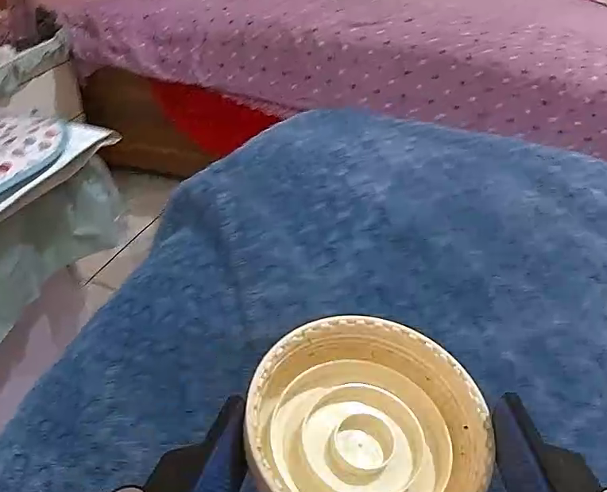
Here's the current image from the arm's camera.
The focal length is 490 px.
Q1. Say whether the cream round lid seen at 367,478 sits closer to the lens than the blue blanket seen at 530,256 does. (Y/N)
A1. Y

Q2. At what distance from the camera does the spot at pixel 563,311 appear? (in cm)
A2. 21.4 cm

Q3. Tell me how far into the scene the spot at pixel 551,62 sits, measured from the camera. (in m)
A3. 0.758 m

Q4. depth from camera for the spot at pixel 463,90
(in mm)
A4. 815 mm

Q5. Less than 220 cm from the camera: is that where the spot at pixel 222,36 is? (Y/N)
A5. Y

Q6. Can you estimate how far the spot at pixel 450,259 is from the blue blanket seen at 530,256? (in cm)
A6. 4.6 cm

